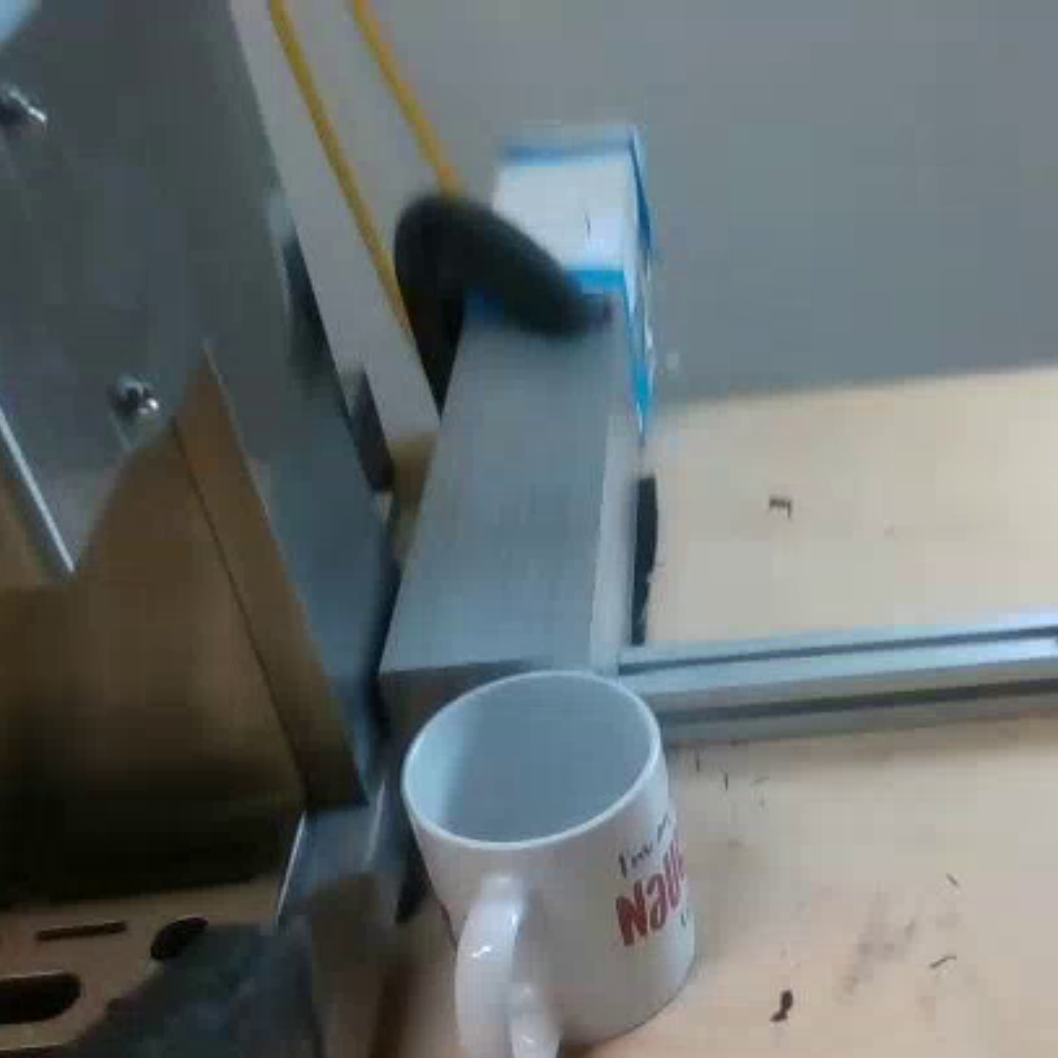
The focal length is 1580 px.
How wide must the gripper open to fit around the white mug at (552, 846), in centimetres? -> 7.6
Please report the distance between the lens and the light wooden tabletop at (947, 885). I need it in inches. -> 21.9
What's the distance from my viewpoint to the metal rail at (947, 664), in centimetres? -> 60.3
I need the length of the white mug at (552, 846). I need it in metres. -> 0.120
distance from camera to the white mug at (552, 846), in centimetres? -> 46.0
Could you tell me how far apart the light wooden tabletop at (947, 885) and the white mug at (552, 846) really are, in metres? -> 0.162
